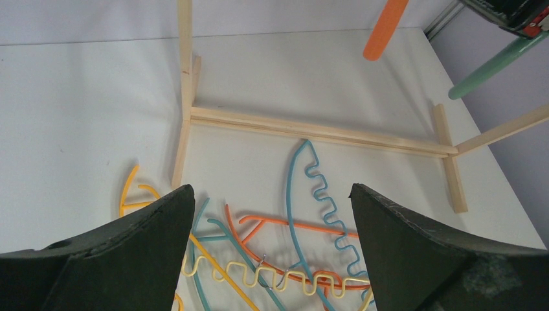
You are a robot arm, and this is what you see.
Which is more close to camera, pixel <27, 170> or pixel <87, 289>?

pixel <87, 289>

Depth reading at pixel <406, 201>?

59 centimetres

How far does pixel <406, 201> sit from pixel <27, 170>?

69 centimetres

